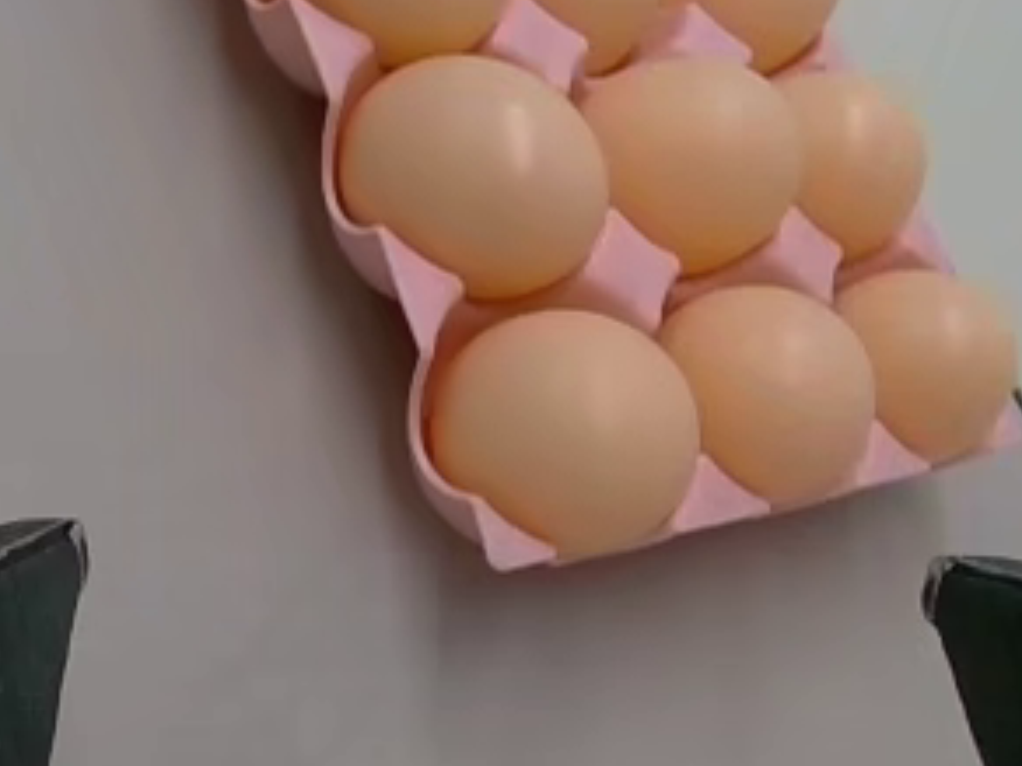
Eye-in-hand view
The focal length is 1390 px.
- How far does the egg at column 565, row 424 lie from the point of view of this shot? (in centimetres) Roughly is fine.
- About 21 cm from the camera.
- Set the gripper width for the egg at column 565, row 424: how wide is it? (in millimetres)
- 41 mm or so.
